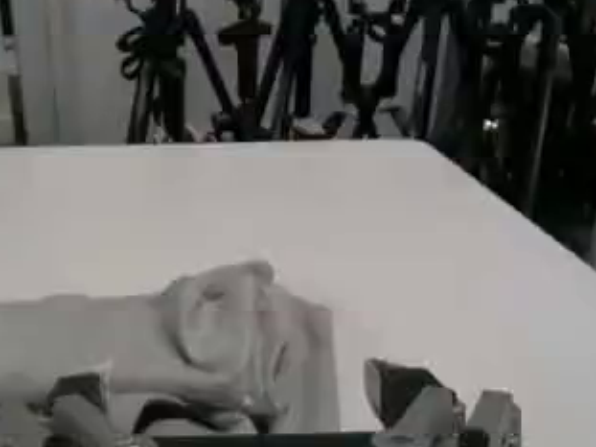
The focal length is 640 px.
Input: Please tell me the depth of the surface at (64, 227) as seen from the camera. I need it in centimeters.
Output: 47.2
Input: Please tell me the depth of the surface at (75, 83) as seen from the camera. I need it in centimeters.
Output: 146.3
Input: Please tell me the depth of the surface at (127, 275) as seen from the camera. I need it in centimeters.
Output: 40.9
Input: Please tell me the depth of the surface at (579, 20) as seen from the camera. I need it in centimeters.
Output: 136.0
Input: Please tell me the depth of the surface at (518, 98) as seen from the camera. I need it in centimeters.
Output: 135.3
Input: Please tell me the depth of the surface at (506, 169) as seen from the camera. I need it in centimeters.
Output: 134.0
